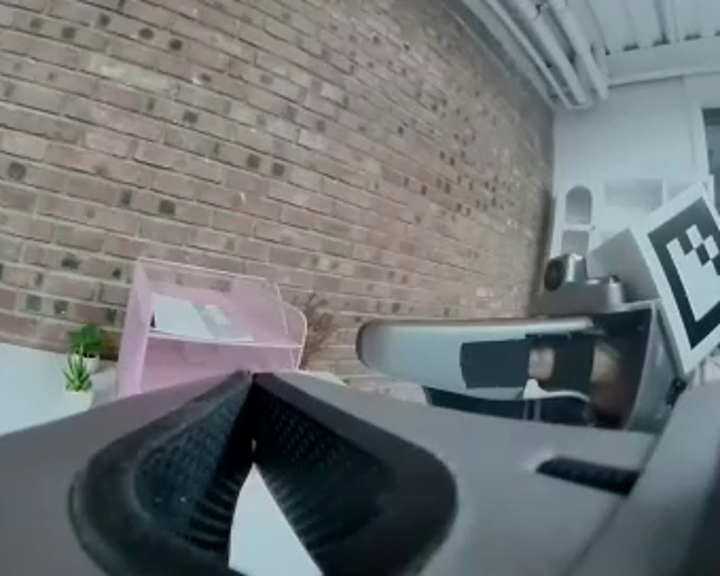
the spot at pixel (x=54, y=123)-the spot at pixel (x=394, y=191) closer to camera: spot at pixel (x=54, y=123)
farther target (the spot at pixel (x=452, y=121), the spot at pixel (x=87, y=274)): spot at pixel (x=452, y=121)
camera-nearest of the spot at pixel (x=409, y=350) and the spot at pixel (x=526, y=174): spot at pixel (x=409, y=350)
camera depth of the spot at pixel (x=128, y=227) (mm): 567
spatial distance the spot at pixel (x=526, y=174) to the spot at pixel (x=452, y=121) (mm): 898
